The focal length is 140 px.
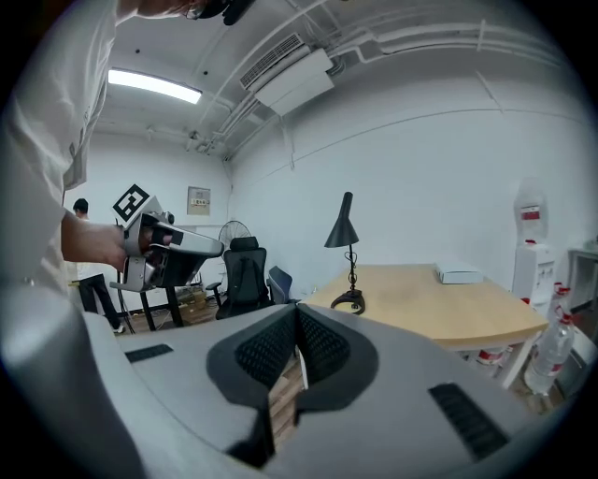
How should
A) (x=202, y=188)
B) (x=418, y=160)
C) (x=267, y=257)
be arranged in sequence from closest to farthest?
1. (x=418, y=160)
2. (x=267, y=257)
3. (x=202, y=188)

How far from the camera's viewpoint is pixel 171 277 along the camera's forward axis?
16.9 cm

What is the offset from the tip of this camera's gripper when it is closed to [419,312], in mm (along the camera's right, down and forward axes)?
(451, 234, 286)

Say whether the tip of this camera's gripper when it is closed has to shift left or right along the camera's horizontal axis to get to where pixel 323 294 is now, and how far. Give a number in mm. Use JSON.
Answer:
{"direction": "right", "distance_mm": 134}

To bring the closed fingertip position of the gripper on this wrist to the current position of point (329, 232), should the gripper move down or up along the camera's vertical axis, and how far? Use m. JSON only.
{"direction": "up", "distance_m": 0.081}

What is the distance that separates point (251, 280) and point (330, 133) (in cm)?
192.0

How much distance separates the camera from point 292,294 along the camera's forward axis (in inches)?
74.37

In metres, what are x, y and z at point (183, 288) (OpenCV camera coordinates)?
(-1.971, 0.908, 1.895)

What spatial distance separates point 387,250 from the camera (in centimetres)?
117.9

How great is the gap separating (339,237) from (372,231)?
89.6 centimetres

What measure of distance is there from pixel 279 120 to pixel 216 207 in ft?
6.760

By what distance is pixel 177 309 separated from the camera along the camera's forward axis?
1.260 meters

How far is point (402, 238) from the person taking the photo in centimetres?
109.7

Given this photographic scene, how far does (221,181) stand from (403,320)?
350.9 centimetres

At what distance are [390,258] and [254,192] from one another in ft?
7.406

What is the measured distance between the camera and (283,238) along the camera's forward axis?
6.436ft

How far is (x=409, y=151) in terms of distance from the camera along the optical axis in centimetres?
99.2

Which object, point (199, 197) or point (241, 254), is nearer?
point (241, 254)

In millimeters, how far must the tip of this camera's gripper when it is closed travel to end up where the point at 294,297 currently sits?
1949

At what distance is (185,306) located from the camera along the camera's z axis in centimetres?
172.6

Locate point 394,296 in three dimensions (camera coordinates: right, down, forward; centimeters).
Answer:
(45.4, 29.3, 56.9)

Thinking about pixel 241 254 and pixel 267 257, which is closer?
pixel 241 254

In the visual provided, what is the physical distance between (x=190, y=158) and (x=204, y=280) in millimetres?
2446

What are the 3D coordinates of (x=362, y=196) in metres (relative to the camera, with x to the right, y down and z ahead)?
(0.619, -0.380, 1.312)

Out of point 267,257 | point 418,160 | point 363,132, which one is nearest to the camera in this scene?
point 418,160

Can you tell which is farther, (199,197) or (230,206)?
(230,206)

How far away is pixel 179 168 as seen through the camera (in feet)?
6.801
